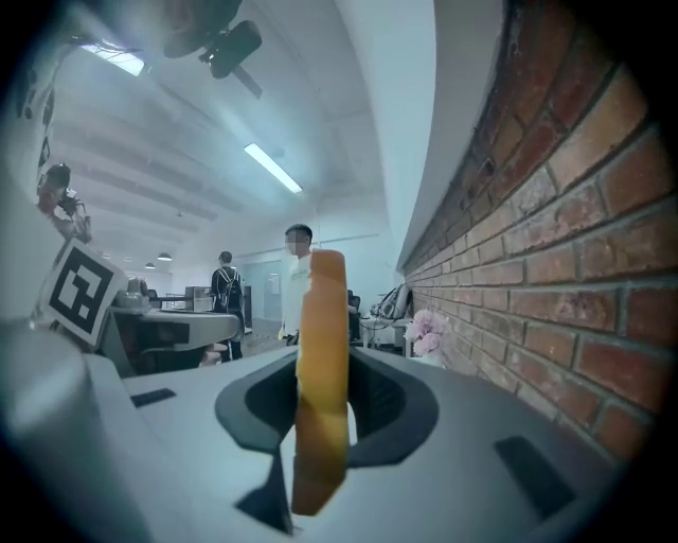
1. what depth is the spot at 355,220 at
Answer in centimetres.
304.8
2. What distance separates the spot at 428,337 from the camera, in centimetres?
39.2
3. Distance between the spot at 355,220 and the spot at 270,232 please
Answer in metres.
1.993
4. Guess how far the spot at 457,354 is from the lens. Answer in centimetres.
48.8
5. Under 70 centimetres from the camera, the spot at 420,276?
nope
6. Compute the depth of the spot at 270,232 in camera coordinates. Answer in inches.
141.1
